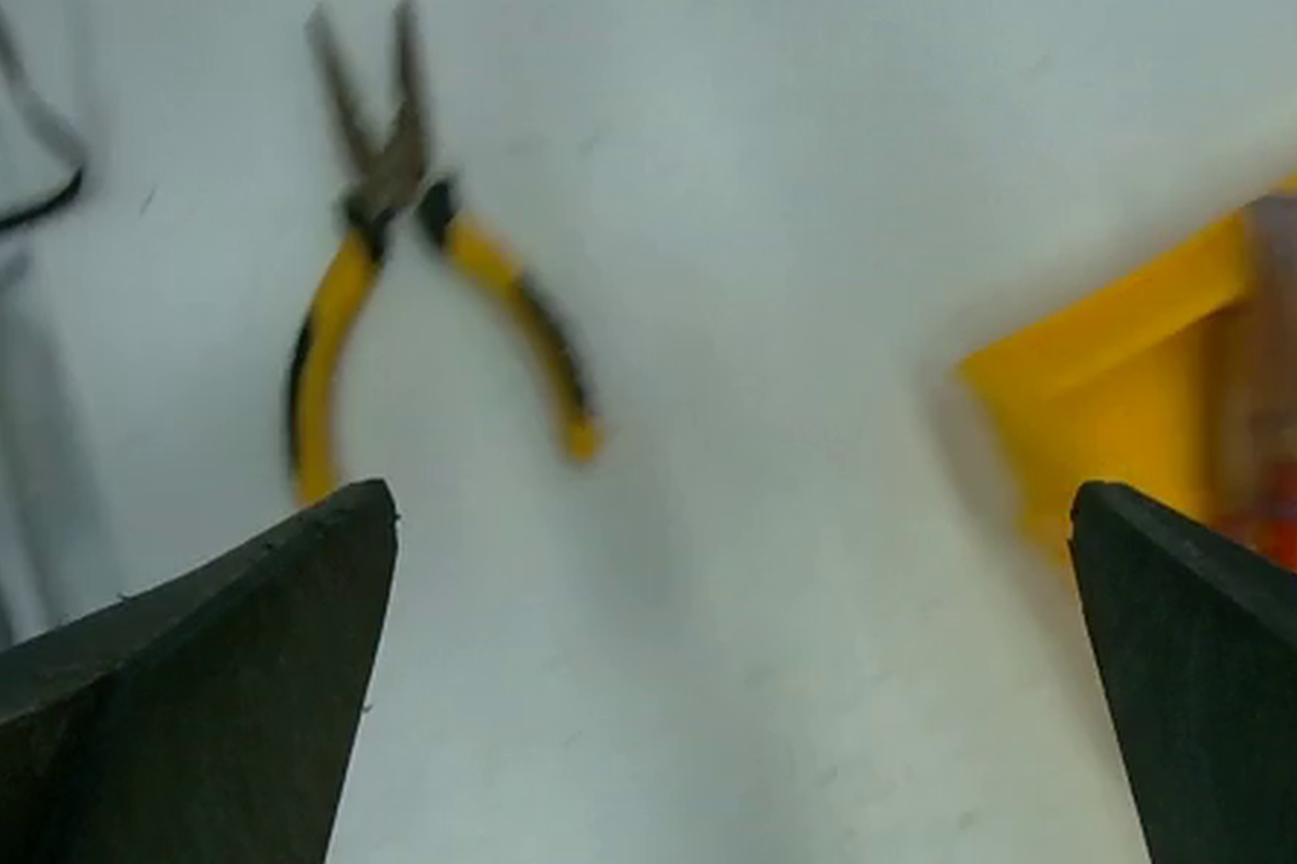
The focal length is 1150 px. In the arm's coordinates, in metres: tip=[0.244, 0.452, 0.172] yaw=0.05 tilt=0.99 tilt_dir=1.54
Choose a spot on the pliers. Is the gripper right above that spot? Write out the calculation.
Pliers: at (394, 184)
Spot straight below the gripper: (666, 506)
Gap right in the picture ≈ -0.077 m
Gap up in the picture ≈ 0.092 m
Picture right, in the arm's axes = (cos(yaw), sin(yaw)) = (cos(0.05), sin(0.05)) = (0.999, 0.050)
Picture up, in the arm's axes = (-sin(yaw), cos(yaw)) = (-0.050, 0.999)
Move = gap right × picture right + gap up × picture up = -0.077 × (0.999, 0.050) + 0.092 × (-0.050, 0.999) = (-0.082, 0.088) m
New position = tip + move = (0.244, 0.452) + (-0.082, 0.088) = (0.162, 0.540) m
Length of the move = √((-0.082)² + 0.088²) = 0.120 m
Lined up (within 0.02 m)? 0.120 ≥ 0.02, so no
